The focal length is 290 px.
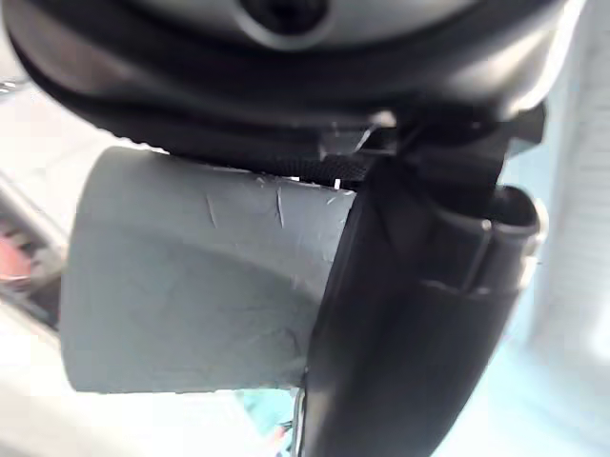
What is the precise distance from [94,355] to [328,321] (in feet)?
0.208

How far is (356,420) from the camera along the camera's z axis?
0.067 metres

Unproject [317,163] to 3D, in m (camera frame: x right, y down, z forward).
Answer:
(0.000, -0.020, 0.077)

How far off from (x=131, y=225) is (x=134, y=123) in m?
0.029

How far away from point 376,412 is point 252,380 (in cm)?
3.8

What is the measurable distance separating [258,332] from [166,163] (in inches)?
2.18

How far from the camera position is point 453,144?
51mm

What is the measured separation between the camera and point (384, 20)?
0.136ft

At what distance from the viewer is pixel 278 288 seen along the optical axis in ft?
0.279

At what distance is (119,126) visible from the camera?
0.201ft

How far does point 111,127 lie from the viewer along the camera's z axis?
6.2cm

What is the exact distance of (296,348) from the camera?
0.087 meters

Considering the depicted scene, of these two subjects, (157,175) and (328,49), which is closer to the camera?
(328,49)

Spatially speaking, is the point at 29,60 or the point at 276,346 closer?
the point at 29,60

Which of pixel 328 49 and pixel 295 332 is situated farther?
pixel 295 332

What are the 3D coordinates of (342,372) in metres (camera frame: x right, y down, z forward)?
(0.006, 0.031, 0.067)

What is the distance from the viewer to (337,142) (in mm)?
62

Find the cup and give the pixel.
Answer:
[192, 287]
